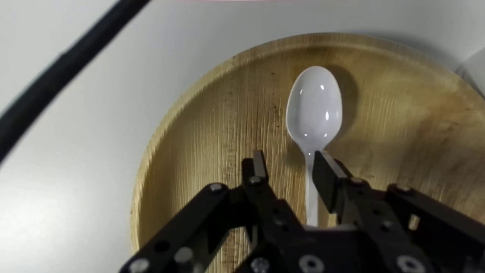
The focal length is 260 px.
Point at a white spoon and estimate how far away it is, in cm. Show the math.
Location: (313, 108)
Edges: (306, 214), (317, 66)
Span in pixels = √((317 − 306)² + (214 − 66)²) = 148 px
True span ≈ 10.5 cm
Depth = focal length × true span ÷ span in pixels = 260 × 10.5 ÷ 148 = 18.4 cm
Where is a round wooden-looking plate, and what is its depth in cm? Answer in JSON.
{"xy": [410, 141], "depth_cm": 18.4}
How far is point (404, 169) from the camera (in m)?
0.184
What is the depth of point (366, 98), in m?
0.185
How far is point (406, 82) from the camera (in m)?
0.173
